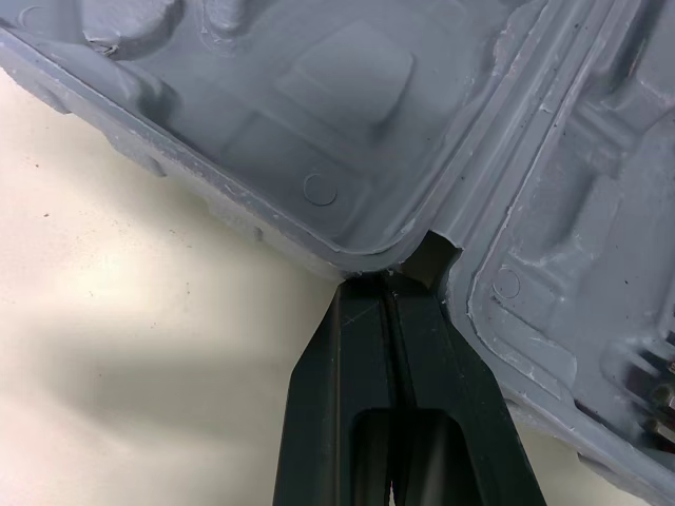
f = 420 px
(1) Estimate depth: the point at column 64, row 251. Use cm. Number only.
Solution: 8.8
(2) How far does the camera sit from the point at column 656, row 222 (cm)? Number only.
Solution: 11.6
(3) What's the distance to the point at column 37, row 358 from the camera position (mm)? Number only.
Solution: 82
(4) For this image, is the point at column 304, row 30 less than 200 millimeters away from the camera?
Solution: Yes
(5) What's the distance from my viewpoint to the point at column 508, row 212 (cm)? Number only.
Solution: 9.3
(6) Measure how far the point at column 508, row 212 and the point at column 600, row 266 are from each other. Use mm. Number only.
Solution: 35
